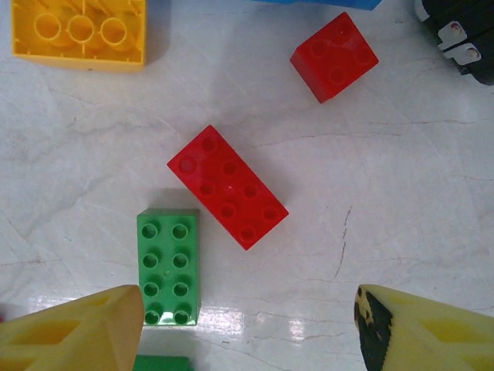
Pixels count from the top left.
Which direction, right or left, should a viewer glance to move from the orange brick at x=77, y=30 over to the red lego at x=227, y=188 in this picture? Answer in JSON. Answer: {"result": "right"}
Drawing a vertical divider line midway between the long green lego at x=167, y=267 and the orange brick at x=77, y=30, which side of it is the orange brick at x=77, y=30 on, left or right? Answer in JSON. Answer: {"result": "left"}
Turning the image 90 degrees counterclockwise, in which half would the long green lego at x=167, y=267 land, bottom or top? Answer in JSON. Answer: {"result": "bottom"}
